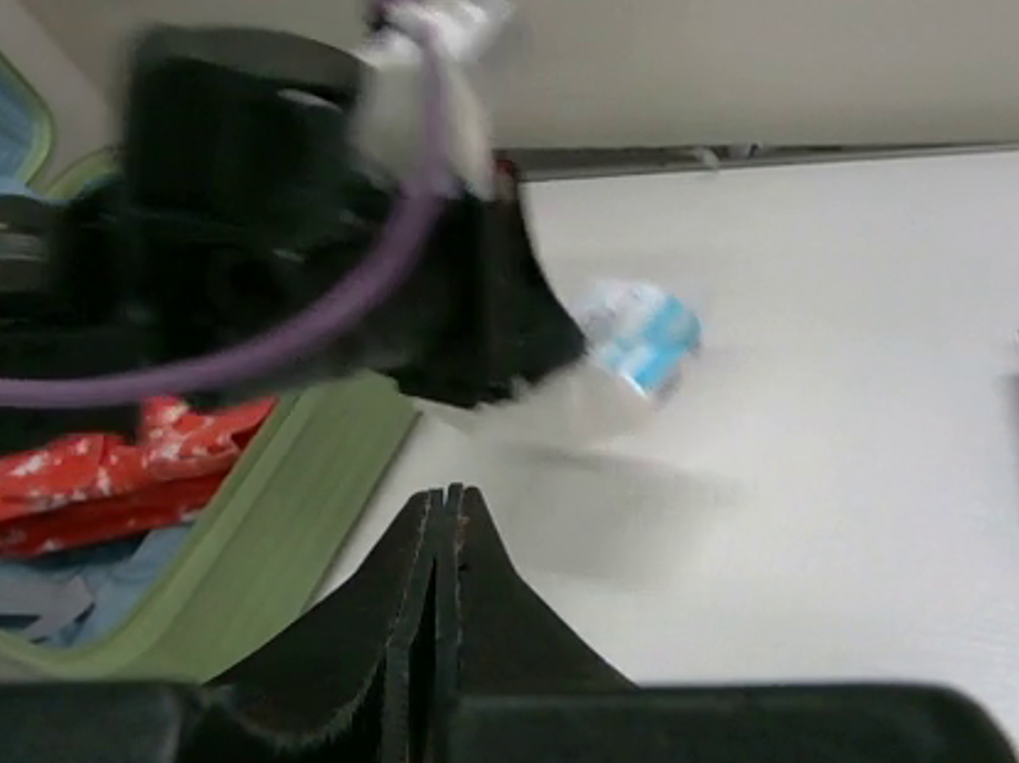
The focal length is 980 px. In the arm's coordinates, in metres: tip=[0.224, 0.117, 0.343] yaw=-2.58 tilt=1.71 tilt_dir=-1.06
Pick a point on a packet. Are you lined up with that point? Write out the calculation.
Packet: at (638, 340)
Where the gripper would land, going straight down: below the image
Gap right in the image ≈ 0.012 m
Gap up in the image ≈ 0.263 m
Image right, in the arm's axes = (cos(yaw), sin(yaw)) = (cos(-2.58), sin(-2.58)) = (-0.846, -0.533)
Image up, in the arm's axes = (-sin(yaw), cos(yaw)) = (0.533, -0.846)
Move = gap right × image right + gap up × image up = 0.012 × (-0.846, -0.533) + 0.263 × (0.533, -0.846) = (0.130, -0.229) m
Goal = tip + move = (0.224, 0.117) + (0.130, -0.229) = (0.354, -0.112) m
Length of the move = √(0.130² + (-0.229)²) = 0.263 m
Lined up (within 0.02 m)? 0.263 ≥ 0.02, so no
